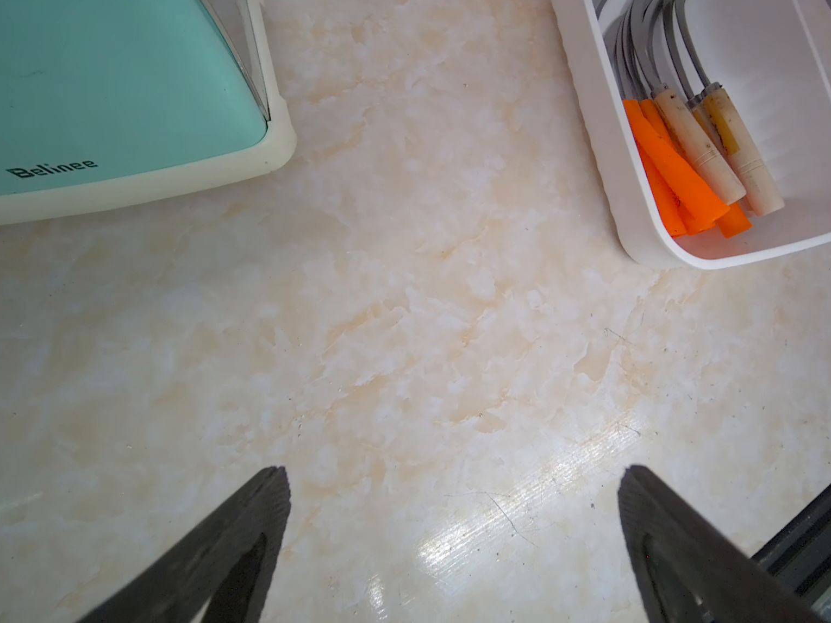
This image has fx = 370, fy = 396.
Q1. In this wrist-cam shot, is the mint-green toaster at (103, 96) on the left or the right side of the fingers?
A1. Left

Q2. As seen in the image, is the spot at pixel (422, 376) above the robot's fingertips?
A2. Yes

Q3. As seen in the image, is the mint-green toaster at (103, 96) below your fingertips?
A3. No

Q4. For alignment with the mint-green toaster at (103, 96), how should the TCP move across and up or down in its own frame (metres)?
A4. Left: 0.185 metres, up: 0.083 metres

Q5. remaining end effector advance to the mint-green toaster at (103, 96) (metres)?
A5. 0.153 metres

